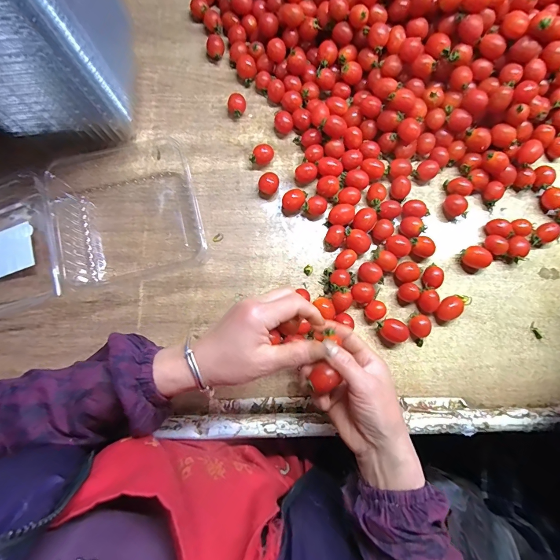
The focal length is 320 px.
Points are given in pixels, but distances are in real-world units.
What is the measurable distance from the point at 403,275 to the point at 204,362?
0.273 meters

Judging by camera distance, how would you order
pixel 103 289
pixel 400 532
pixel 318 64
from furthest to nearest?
pixel 318 64 > pixel 103 289 > pixel 400 532

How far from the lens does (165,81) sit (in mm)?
490

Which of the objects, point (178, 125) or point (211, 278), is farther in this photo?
point (178, 125)

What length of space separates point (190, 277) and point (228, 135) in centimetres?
21.5

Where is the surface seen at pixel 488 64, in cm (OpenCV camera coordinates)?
(28.1, -28.9, 43.7)

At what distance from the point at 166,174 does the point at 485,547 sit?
33.49 inches

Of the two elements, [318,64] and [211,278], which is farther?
[318,64]

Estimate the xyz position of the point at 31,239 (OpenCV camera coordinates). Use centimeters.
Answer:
(-31.5, -5.1, 41.1)

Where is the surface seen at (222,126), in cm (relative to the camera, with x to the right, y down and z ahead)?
(-8.4, -22.4, 47.5)

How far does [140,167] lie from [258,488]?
1.386 feet

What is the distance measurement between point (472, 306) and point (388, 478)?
258mm

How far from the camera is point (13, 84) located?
34.7 cm

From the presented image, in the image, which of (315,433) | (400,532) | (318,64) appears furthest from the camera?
(318,64)

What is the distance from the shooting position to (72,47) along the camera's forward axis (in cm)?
30.7

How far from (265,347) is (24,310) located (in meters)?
0.337

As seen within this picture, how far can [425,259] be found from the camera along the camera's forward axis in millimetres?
444

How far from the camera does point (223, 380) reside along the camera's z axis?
0.940 feet

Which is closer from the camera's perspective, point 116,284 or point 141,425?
point 141,425

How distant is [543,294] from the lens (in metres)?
0.442

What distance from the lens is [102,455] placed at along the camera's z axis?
26.8 cm

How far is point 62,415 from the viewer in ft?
0.888

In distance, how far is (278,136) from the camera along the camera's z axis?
1.556 feet
